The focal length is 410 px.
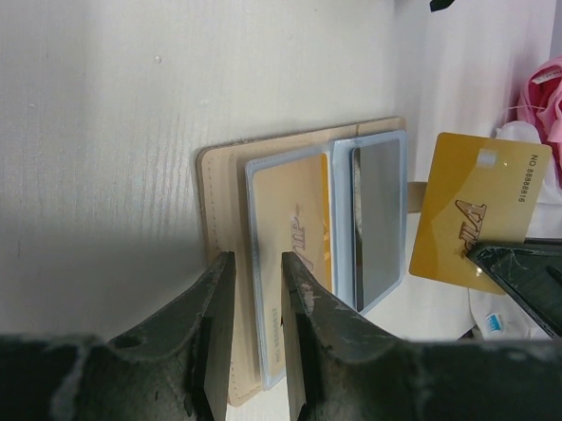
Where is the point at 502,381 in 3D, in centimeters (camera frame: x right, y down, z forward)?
(1.6, 1.3, 3.1)

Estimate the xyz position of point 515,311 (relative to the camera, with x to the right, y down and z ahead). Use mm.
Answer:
(245, 106, 436)

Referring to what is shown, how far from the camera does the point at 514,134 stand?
0.409 meters

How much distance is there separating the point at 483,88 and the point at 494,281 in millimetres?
226

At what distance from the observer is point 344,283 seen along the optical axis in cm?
20.8

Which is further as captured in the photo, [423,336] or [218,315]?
[423,336]

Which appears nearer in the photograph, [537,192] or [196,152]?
[196,152]

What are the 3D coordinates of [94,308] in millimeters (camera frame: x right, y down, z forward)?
(-54, 28, 116)

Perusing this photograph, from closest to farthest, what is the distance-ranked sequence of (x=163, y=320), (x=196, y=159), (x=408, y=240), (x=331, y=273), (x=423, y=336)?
(x=163, y=320)
(x=196, y=159)
(x=331, y=273)
(x=408, y=240)
(x=423, y=336)

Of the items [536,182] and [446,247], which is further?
[446,247]

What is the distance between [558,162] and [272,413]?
40.3cm

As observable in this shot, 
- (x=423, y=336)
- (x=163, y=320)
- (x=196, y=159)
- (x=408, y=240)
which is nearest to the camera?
(x=163, y=320)

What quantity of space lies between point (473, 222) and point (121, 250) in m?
0.187

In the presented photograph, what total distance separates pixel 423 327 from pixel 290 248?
8.36 inches

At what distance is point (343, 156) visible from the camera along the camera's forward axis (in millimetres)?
197

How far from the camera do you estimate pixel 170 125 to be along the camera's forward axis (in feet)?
0.424

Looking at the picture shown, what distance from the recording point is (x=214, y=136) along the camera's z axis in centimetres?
14.3

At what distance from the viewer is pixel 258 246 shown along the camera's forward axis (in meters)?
0.158

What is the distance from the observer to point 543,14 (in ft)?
1.777

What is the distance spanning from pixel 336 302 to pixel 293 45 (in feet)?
0.386

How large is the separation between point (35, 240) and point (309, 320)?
72 mm

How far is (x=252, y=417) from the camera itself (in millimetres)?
177

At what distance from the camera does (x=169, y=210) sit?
0.132m
